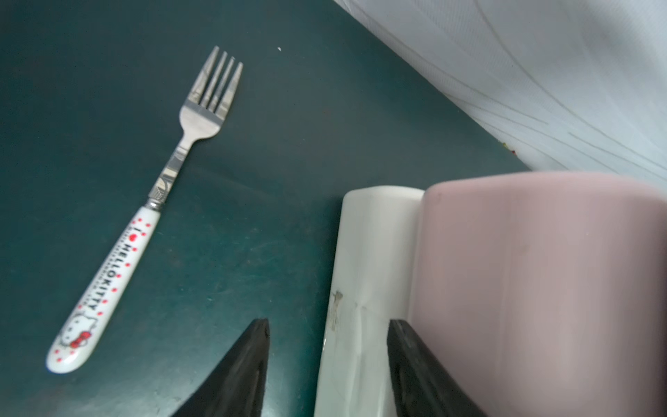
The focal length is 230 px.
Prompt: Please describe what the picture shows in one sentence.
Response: A fork with a decorated white handle lies on a dark green surface, with a white object and a pink object to its right and two black gripper fingers at the bottom edge.

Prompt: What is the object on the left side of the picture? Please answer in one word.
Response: Fork

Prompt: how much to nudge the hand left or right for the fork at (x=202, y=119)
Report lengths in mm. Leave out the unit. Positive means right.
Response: -85

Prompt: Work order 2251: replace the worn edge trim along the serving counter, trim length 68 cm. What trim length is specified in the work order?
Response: The specified trim length is 68 cm.

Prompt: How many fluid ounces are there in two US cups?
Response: 16 US fluid ounces

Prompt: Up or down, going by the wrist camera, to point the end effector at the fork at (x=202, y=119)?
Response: up

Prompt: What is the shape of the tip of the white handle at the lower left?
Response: The tip of the handle is rounded.

